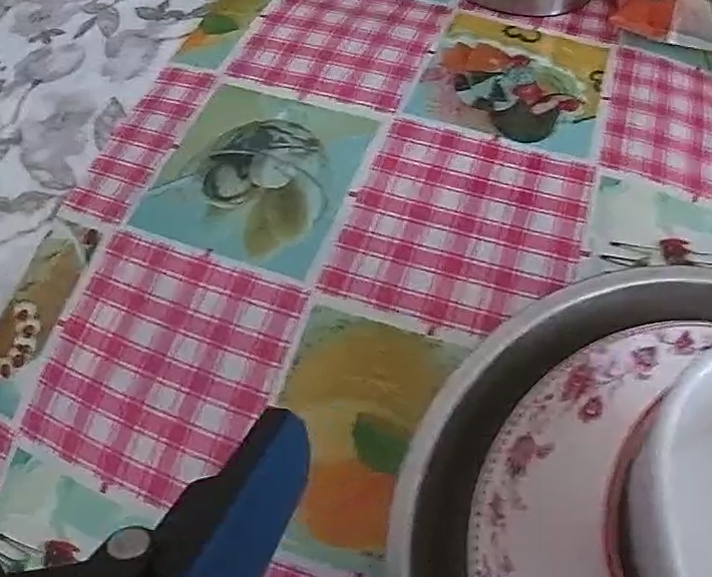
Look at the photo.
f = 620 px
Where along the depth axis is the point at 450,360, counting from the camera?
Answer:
11.1 in
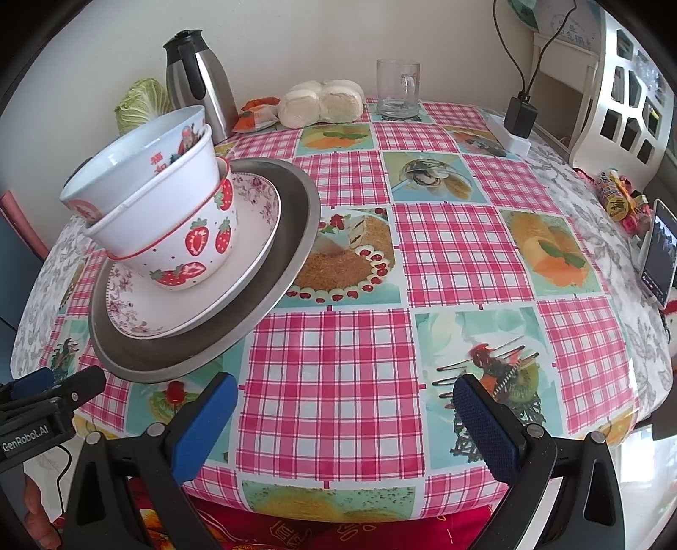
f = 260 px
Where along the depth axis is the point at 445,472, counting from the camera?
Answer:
5.1 in
